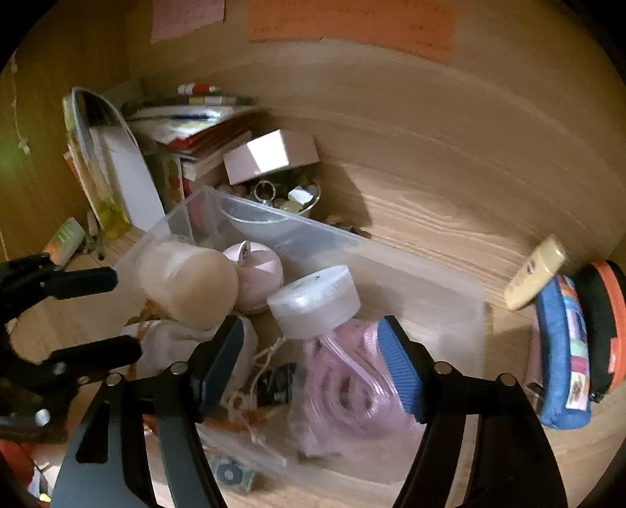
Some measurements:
What's the depth to the spot at column 128, row 229?
Answer:
About 27.7 cm
the depth at the spot at column 498, row 361?
Answer:
About 17.4 cm
What's the distance from my viewpoint to the spot at column 254, row 115?
Answer:
About 23.1 cm
Check whether the distance from the camera to the spot at column 416, row 328 is below 40 cm. Yes or no?
Answer:
Yes
How far is the spot at column 462, row 338 located from the spot at column 254, row 115?
Answer:
About 29.2 cm
camera to the spot at column 462, row 338 distance pls
Answer:
About 14.2 cm
Please identify which of the spot at column 406, row 396 and the spot at column 163, row 136 is nearest the camera.
Answer:
The spot at column 406, row 396
